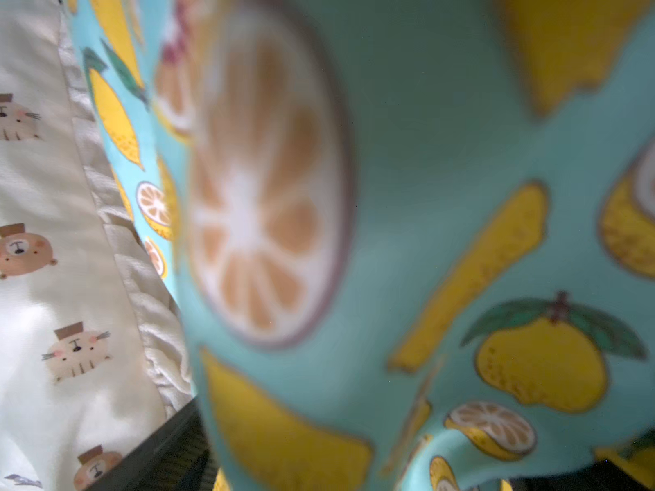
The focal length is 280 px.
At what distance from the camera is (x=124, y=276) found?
21.1 centimetres

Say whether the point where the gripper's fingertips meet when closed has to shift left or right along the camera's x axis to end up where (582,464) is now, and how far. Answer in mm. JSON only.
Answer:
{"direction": "right", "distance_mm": 46}

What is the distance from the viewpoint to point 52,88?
7.94 inches

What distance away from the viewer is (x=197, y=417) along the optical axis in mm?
84

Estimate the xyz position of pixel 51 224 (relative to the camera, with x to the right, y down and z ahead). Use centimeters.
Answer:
(-17.6, -1.3, 19.2)

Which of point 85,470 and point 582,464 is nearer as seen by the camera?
point 582,464

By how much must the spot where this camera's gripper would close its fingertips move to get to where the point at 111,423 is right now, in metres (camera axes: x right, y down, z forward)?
(-0.153, 0.062, 0.103)

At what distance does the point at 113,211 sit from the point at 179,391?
0.133 meters

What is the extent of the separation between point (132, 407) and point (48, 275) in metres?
0.097

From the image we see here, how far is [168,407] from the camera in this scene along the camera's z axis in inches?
8.49

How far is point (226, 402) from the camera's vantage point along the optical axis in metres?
0.065

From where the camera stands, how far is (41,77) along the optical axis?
0.651 ft

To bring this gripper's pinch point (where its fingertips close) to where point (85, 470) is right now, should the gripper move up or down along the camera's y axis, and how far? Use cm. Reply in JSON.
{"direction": "down", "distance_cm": 8.8}

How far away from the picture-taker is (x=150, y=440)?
0.075 meters

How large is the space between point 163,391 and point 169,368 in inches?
0.68

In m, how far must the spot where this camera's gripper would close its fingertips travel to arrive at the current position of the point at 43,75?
0.271

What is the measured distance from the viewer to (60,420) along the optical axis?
18.9 centimetres

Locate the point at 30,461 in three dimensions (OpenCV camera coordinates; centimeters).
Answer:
(-18.6, 12.7, 19.0)

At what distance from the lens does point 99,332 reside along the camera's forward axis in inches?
7.81

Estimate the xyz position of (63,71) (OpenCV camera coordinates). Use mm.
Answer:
(-182, -113, 206)

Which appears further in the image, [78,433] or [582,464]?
[78,433]

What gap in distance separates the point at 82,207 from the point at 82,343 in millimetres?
85

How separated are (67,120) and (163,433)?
0.741ft
